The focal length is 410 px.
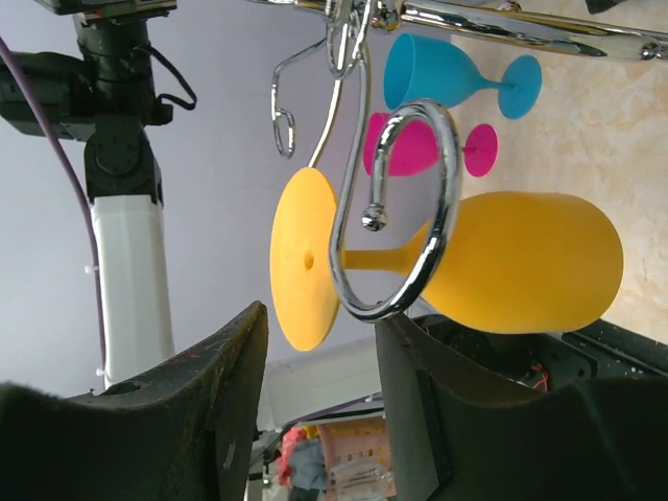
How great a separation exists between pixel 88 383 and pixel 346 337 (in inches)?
17.58

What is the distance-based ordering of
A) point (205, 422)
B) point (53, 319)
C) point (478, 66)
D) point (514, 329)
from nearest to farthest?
point (205, 422), point (514, 329), point (478, 66), point (53, 319)

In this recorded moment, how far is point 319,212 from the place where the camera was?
158mm

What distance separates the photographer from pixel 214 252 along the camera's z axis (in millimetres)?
679

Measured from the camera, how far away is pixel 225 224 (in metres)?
0.674

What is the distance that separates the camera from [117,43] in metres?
0.340

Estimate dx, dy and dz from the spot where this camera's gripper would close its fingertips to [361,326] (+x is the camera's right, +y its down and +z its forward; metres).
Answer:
(0.057, 0.118, 0.636)

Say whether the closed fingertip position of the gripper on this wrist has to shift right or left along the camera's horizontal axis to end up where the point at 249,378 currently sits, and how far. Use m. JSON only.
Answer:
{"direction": "left", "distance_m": 0.019}

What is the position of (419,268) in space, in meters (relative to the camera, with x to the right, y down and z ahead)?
(0.016, 0.003, 0.076)

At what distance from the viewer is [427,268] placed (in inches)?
2.95

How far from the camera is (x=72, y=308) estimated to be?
2.087ft

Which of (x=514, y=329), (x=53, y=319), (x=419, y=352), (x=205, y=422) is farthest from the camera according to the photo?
(x=53, y=319)

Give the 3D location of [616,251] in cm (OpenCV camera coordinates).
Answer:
(13.7, -0.1, 19.6)

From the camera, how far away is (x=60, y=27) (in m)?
0.553

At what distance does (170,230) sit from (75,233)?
136mm

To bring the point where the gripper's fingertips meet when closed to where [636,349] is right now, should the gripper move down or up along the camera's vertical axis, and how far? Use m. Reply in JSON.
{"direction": "down", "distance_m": 0.068}

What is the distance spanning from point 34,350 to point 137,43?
20.90 inches

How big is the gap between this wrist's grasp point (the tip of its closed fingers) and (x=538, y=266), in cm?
10.7

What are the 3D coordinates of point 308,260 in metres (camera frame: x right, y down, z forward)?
(-0.011, 0.003, 0.171)

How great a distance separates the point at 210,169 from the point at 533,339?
1.709 ft

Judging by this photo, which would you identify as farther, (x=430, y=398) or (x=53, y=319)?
(x=53, y=319)

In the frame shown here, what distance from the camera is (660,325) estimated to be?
1.154 feet

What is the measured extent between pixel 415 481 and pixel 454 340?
39.1cm

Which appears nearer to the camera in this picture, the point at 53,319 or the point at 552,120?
the point at 552,120

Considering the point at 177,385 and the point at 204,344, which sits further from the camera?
the point at 204,344

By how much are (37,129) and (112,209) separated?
9.9 cm

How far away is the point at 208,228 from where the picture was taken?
667 mm
